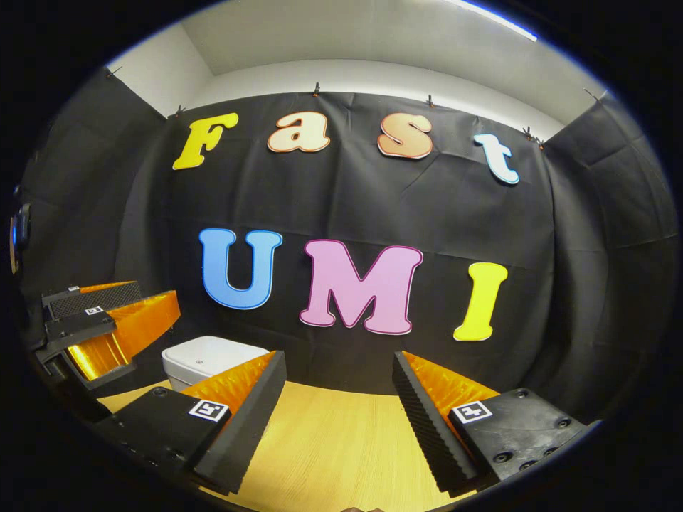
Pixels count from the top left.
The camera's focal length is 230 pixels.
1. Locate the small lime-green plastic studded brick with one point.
I don't see a small lime-green plastic studded brick.
2. black cloth wall visible? (Y/N)
Y
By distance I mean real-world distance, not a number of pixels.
3. How far is point [452, 104] to point [442, 180]?
I get 61.9 centimeters.
4. What depth does the camera see point [393, 191] at?
Looks like 71.7 centimeters.
